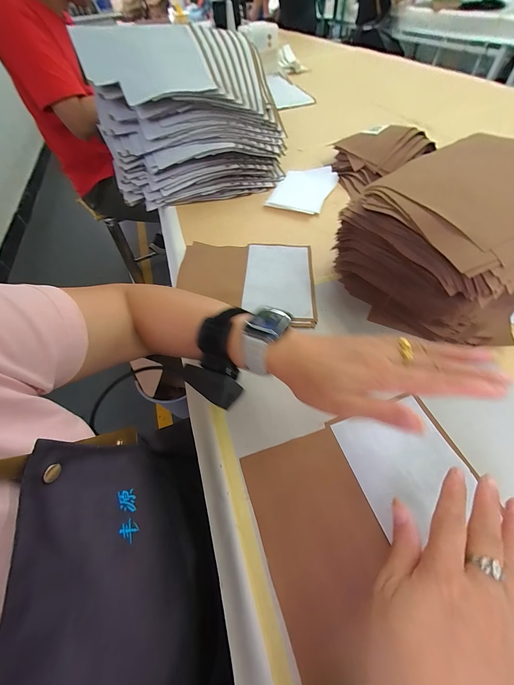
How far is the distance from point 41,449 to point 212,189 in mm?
611

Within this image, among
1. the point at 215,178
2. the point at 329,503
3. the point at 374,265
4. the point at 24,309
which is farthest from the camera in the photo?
the point at 215,178

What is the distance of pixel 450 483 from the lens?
203mm

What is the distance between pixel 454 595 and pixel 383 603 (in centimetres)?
4.1

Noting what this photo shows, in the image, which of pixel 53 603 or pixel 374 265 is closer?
pixel 53 603

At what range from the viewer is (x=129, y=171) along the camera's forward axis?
0.600m

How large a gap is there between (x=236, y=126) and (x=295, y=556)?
2.537ft

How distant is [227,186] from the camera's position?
617 mm

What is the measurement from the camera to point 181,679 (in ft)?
0.718

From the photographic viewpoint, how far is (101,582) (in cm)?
17.5

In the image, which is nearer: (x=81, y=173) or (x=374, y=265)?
(x=374, y=265)

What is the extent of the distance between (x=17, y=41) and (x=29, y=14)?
78 millimetres

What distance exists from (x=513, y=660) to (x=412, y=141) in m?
0.739

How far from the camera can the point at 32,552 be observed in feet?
0.492

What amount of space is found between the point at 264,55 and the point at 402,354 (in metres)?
1.558

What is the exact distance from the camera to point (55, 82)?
2.470ft

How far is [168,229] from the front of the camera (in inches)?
25.47

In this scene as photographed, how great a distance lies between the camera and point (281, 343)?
234 mm

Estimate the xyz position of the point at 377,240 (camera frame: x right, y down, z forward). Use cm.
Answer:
(16.3, -13.8, 35.3)

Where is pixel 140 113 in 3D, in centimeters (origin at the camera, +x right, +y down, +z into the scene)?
(-23.5, -46.0, 52.6)

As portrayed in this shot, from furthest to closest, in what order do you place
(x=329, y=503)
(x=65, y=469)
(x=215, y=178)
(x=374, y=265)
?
(x=215, y=178) > (x=374, y=265) > (x=329, y=503) > (x=65, y=469)

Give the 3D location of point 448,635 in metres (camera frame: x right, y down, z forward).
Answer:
(0.103, 0.157, 0.140)

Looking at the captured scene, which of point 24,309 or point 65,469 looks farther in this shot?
point 24,309
